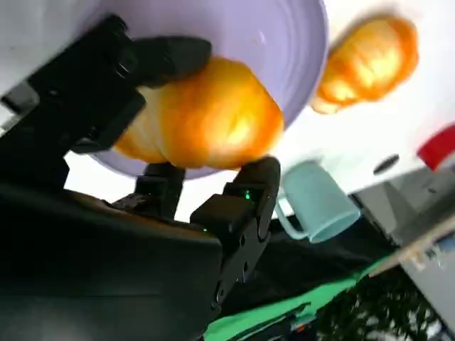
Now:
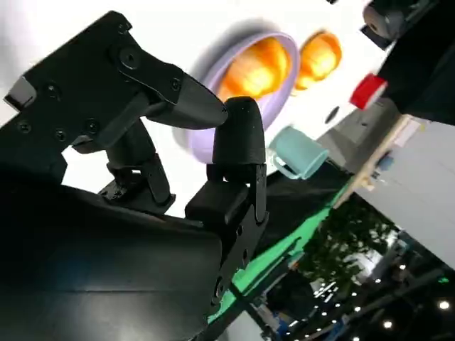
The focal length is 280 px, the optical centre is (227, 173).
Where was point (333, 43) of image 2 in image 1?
[405, 35]
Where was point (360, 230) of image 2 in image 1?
[395, 308]
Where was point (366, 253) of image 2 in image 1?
[397, 337]
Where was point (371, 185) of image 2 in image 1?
[422, 264]
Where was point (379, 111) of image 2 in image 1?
[453, 180]
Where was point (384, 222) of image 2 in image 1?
[428, 309]
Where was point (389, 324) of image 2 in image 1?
out of view
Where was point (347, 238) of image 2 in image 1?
[378, 312]
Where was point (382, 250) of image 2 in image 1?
[418, 340]
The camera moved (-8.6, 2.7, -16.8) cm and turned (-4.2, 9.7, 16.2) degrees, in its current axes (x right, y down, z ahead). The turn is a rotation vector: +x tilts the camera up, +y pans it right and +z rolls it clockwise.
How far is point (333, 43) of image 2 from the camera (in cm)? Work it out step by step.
In image 1: (405, 35)
Lens distortion: small
Corrected for the turn = (405, 35) rotated by (4.2, -9.7, -16.2) degrees = (306, -16)
Disparity in y = -16 - 43 = -59 px
Pixels from centre = -16 - 173 = -189 px
Depth = (focal length * move down - pixels from centre * move ahead) / disparity = (280 * 2.7 - (-189) * (-16.8)) / (-59) = (756 - 3175.2) / (-59) = -2419.2 / (-59) = 41.0 cm
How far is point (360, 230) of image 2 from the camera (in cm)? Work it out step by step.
In image 1: (395, 308)
Lens distortion: small
Corrected for the turn = (395, 308) rotated by (4.2, -9.7, -16.2) degrees = (357, 234)
Disparity in y = 234 - 230 = 4 px, too small to triangulate
Depth ≈ 400.4 cm
